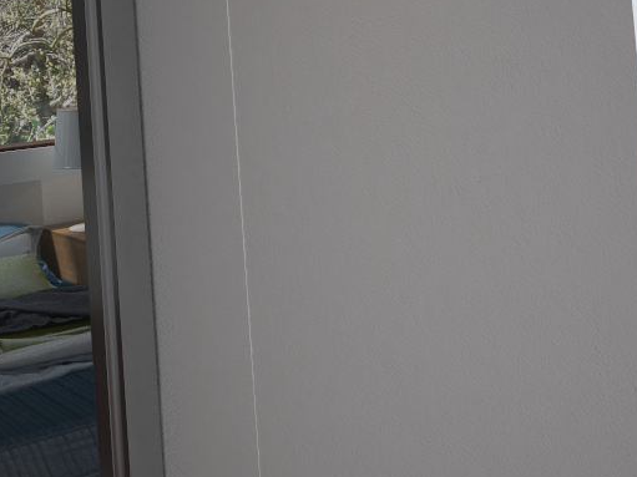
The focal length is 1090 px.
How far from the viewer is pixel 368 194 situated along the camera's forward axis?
105 centimetres

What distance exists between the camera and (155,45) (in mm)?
1350

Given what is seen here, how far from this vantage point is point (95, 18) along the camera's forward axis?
4.49ft

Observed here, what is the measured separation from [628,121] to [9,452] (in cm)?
273

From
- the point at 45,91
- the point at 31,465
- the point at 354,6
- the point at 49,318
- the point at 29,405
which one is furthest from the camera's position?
the point at 45,91

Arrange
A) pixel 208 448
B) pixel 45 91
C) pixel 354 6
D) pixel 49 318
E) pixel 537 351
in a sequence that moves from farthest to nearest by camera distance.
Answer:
1. pixel 45 91
2. pixel 49 318
3. pixel 208 448
4. pixel 354 6
5. pixel 537 351

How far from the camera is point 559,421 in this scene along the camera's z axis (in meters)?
0.90

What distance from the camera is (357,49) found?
102 centimetres

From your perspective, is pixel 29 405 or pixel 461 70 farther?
pixel 29 405

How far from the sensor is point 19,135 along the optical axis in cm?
558

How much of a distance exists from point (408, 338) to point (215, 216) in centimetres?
34

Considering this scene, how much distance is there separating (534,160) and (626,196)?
9 centimetres

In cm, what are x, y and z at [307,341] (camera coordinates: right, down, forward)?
(-1, 10, 117)

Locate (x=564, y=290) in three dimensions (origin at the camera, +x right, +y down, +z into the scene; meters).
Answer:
(0.19, 0.04, 0.87)

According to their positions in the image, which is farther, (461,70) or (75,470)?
(75,470)

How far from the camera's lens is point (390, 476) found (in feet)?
3.59

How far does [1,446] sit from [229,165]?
222cm

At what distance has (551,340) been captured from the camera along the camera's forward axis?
89 cm

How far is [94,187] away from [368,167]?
19.9 inches

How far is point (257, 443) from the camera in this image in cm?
129

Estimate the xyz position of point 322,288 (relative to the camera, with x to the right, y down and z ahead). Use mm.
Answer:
(3, 47, 1135)

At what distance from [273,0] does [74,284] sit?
4259 mm

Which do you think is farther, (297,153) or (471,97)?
(297,153)
